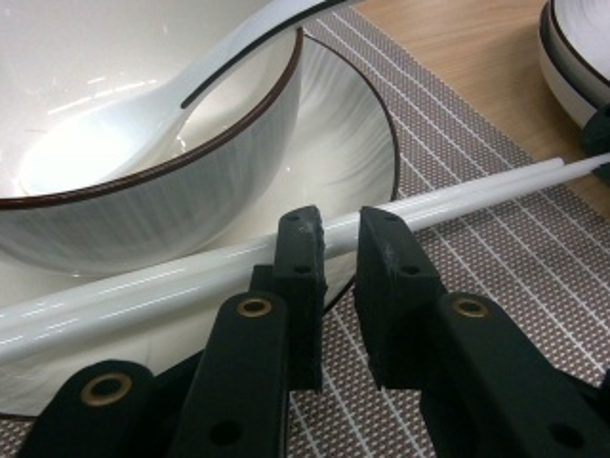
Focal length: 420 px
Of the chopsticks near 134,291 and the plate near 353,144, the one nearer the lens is the chopsticks.
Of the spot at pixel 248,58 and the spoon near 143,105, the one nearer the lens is the spot at pixel 248,58.
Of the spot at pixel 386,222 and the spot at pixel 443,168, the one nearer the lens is the spot at pixel 386,222.
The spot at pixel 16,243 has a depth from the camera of 3.3in.
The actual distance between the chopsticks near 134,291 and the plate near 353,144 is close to 4.0in.
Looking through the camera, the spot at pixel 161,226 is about 3.6in away.
